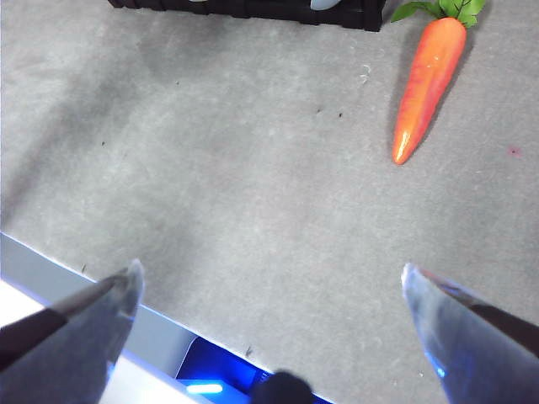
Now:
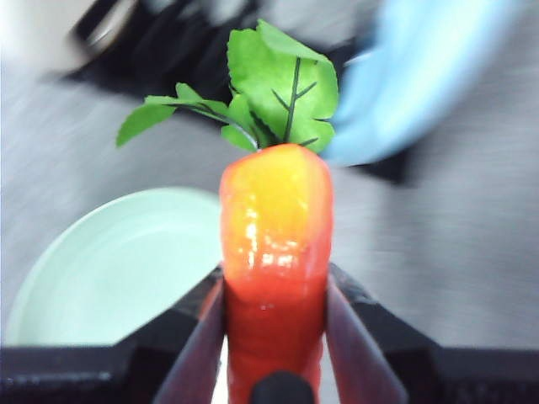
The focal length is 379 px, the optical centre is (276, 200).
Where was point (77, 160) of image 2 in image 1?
[143, 58]
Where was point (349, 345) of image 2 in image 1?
on the gripper
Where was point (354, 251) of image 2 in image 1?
[338, 79]
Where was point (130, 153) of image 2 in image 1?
[179, 47]
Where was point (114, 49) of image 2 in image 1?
out of view
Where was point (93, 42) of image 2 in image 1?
out of view
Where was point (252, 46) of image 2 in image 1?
out of view
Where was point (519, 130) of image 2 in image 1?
out of view
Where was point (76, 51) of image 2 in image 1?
out of view
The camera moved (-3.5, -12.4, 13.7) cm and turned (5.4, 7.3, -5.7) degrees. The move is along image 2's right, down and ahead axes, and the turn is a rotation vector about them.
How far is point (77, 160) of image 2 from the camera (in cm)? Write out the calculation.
Same point in image 1: (143, 58)
Lens distortion: small
Corrected for the turn = (143, 58) rotated by (-5.4, -7.3, 5.7) degrees = (105, 76)
Disparity in y = 76 - 160 = -84 px
Pixels from centre = 76 - 200 = -124 px
Depth = (focal length · move down - pixels from centre · move ahead) / disparity = (379 · (-12.4) - (-124) · 13.7) / (-84) = (-4699.6 - (-1698.8)) / (-84) = -3000.8 / (-84) = 35.7 cm
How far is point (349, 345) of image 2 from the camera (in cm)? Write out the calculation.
Same point in image 1: it moves with the camera, so can't triangulate
Depth by eye ≈ 10.0 cm
